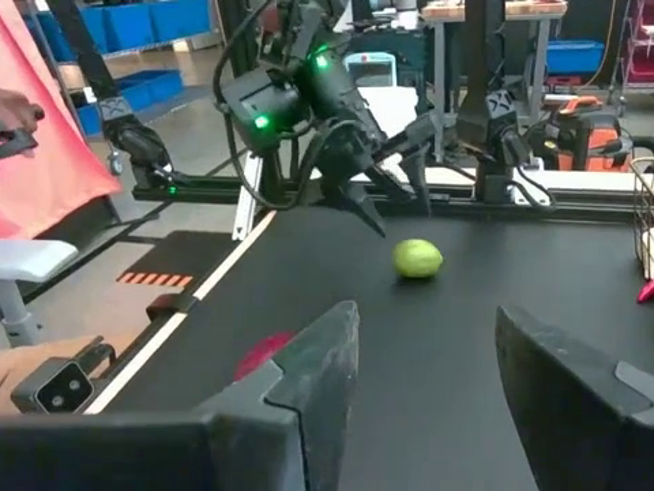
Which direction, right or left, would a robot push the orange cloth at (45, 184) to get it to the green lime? Right
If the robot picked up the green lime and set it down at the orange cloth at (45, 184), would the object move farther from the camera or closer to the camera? Farther
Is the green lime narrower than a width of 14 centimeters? Yes
